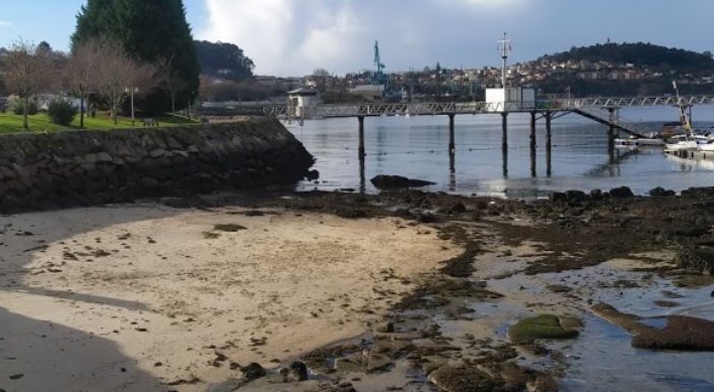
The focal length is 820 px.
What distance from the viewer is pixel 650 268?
21074 mm

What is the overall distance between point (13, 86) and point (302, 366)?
1557 inches

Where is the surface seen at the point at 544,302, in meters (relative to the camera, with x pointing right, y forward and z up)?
(3.88, 17.12, -2.21)

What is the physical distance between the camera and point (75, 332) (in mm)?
13309

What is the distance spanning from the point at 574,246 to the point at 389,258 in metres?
6.05

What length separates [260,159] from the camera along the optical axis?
157 feet

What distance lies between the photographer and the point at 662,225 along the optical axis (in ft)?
92.8

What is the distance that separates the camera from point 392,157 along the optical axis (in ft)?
221

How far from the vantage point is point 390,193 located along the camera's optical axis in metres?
39.6

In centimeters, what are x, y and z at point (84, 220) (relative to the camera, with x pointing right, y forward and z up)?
(-869, 2597, -77)

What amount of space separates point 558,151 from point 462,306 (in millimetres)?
59858

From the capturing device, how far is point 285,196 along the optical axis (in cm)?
3786

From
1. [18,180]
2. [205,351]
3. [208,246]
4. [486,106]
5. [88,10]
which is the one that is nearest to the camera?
[205,351]

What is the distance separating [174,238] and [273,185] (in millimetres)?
21466

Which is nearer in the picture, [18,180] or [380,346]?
[380,346]

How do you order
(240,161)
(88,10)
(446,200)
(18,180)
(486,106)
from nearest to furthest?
(18,180), (446,200), (240,161), (88,10), (486,106)

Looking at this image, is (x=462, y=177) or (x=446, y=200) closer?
(x=446, y=200)

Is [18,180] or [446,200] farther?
[446,200]

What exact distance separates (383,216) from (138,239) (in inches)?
428

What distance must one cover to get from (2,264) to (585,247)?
1571cm

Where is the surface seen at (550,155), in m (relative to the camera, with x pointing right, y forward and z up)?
(15.25, 64.99, 3.20)

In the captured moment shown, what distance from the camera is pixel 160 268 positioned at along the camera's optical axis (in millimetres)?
18933

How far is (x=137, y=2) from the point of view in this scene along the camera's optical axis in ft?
183
